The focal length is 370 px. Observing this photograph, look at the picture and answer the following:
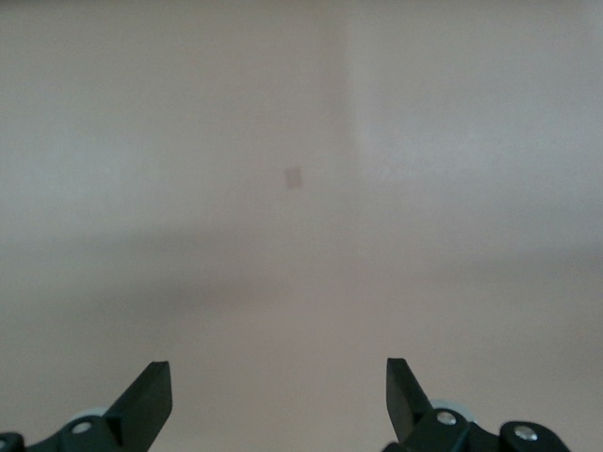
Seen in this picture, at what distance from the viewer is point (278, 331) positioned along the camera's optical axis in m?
0.578

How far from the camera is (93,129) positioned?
21.17 inches

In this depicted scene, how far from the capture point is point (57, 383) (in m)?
0.582

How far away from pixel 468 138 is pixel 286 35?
1.015 ft

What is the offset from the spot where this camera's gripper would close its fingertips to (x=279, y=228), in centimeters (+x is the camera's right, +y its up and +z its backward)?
(-2.8, 6.5, -39.5)

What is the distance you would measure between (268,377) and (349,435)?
0.554 feet

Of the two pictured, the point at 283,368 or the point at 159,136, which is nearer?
the point at 159,136

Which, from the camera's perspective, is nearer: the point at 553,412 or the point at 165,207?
the point at 165,207

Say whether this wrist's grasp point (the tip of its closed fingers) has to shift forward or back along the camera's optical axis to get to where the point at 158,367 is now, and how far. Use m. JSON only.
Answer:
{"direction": "back", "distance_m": 0.024}

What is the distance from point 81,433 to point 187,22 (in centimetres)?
56.3

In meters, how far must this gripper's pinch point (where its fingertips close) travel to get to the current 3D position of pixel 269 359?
0.446

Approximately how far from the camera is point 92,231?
1.821 ft

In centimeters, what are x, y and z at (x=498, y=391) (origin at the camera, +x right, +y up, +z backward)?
(31.9, -26.5, -59.5)

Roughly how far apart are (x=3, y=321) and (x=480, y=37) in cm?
84.8

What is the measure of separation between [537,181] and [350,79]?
0.325 metres

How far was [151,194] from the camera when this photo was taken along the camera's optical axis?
55.0 centimetres

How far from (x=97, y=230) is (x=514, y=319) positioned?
26.37 inches

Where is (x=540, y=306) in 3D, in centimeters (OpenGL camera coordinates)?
(37.7, -12.2, -57.8)

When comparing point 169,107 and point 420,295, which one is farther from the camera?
point 420,295

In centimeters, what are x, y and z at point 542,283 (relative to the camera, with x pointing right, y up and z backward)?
(37.7, -8.5, -57.4)

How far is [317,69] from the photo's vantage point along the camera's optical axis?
0.532 metres

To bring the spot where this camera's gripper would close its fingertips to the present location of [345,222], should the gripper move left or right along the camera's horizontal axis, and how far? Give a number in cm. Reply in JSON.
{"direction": "right", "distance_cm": 7.3}

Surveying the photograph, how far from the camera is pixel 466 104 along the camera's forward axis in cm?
54.1

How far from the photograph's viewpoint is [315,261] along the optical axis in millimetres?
566

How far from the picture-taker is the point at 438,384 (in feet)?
1.943
